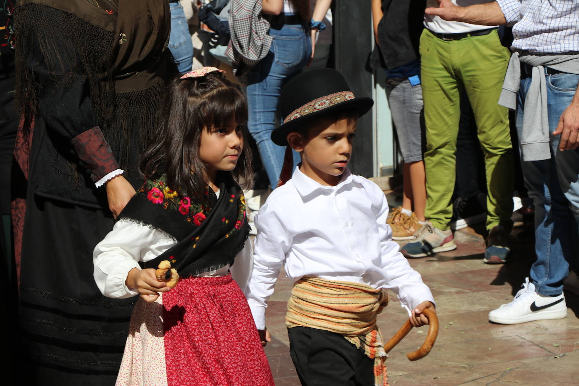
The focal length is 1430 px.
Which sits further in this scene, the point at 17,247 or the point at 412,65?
the point at 412,65

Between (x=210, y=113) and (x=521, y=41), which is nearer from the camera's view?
(x=210, y=113)

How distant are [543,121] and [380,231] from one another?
2589 mm

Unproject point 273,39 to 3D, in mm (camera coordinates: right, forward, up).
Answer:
(-123, 11180, 1196)

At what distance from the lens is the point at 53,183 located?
552cm

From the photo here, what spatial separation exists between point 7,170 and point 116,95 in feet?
4.75

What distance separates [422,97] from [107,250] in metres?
7.45

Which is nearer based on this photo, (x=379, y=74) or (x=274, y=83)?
(x=274, y=83)

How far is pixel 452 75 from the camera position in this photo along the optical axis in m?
10.6

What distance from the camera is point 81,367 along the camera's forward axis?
561 cm

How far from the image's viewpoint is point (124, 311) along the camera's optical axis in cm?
563

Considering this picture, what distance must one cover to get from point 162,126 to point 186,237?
48 cm

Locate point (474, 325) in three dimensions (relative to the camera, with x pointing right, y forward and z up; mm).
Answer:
(1085, 8406, -776)

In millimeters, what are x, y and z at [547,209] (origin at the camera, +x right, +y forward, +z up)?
(1485, 8250, -96)

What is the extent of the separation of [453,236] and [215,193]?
7.27 metres

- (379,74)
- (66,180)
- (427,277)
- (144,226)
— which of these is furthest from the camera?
(379,74)

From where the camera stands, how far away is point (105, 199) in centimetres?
560

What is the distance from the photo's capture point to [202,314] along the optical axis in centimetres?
466

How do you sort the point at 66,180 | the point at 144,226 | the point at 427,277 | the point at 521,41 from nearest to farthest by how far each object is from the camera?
the point at 144,226, the point at 66,180, the point at 521,41, the point at 427,277

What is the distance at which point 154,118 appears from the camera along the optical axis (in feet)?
18.6

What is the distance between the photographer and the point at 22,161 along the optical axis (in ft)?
19.8

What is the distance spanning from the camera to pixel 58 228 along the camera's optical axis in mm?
5625

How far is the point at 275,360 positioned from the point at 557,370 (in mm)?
1493
